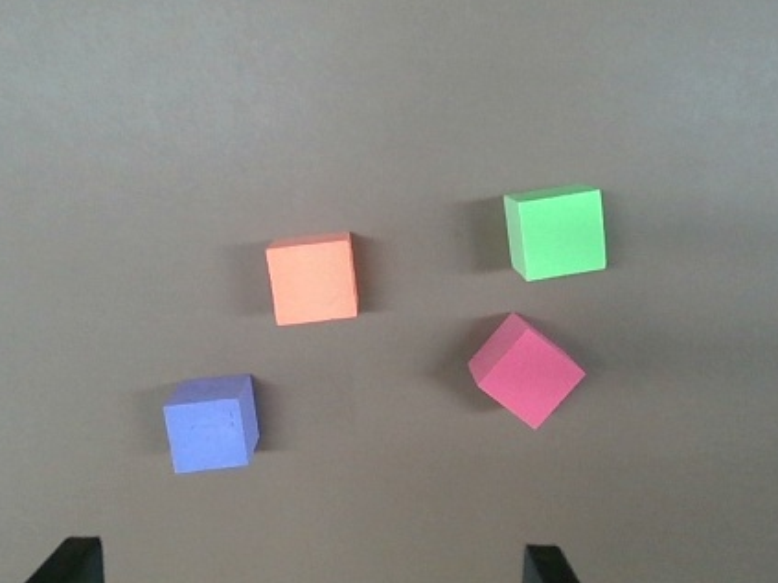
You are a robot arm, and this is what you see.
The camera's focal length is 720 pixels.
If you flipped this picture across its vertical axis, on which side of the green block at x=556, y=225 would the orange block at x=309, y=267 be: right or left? right
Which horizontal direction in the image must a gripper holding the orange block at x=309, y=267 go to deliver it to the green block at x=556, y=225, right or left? right
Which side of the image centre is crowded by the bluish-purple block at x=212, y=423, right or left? left
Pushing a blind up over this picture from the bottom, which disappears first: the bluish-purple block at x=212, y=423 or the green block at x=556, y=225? the bluish-purple block
